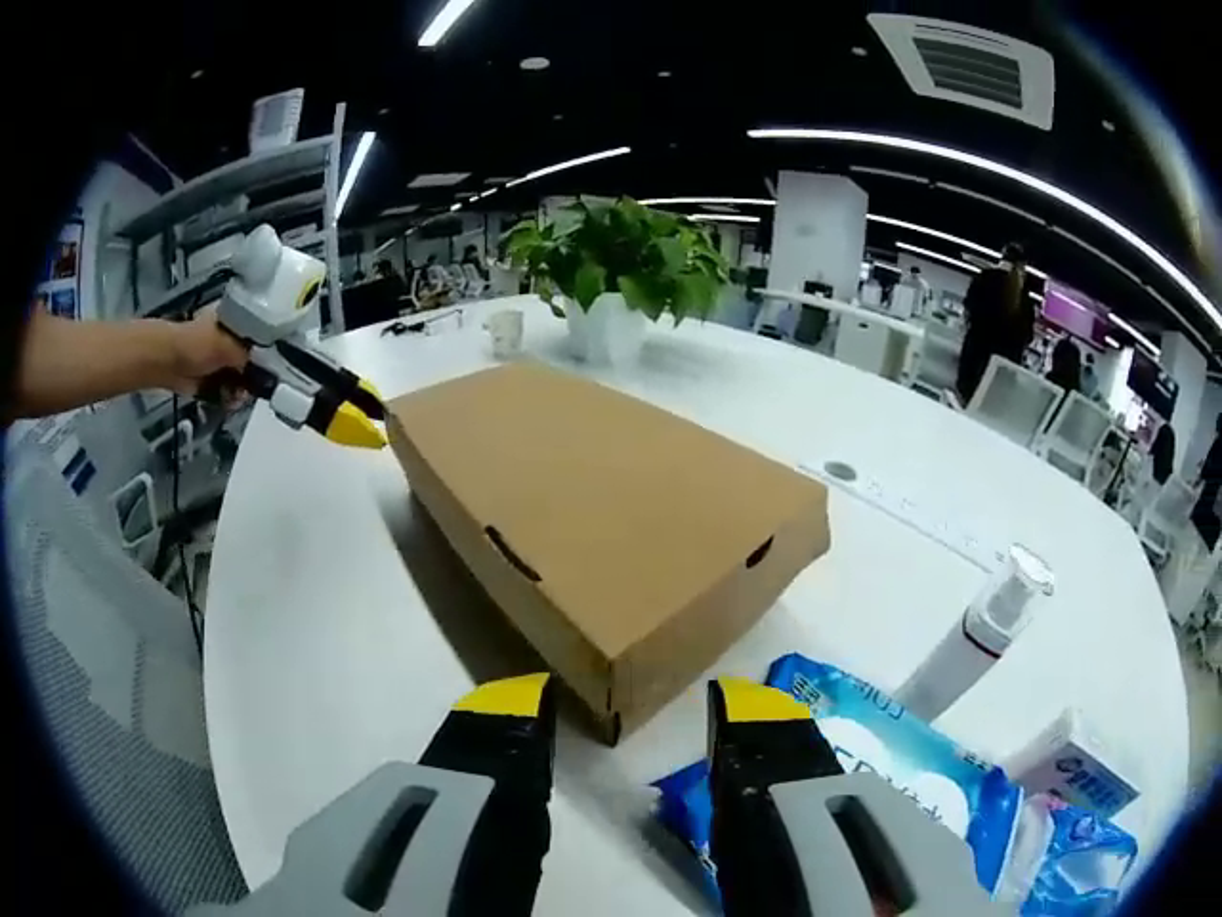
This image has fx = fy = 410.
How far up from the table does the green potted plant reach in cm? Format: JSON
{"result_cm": 25.1}
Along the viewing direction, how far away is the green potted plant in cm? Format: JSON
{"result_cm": 54.1}
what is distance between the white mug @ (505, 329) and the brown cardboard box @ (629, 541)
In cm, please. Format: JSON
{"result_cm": 67.1}
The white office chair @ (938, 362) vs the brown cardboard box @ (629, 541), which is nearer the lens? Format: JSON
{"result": "brown cardboard box"}
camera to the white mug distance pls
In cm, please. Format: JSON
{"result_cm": 69.0}
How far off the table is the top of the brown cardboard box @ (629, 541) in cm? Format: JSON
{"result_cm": 9.9}
